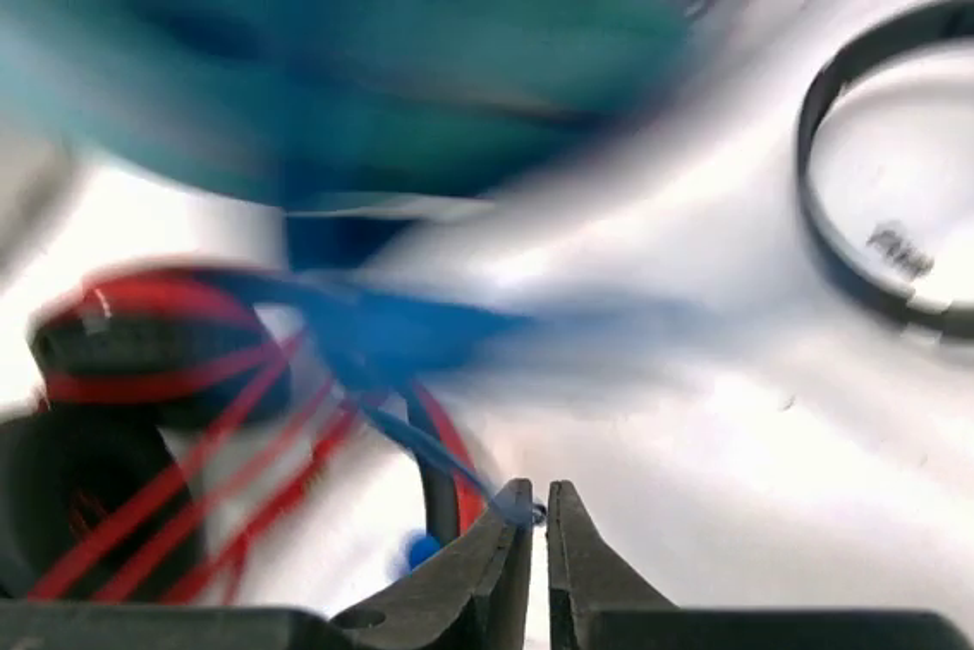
- Turning the photo 90 degrees so its right edge becomes the bottom, would the red headphones at 162,344 be below or above the gripper?
- above
- Would you agree or disagree that, from the camera's view, the red headphones at 162,344 is not on the gripper's left?
- disagree
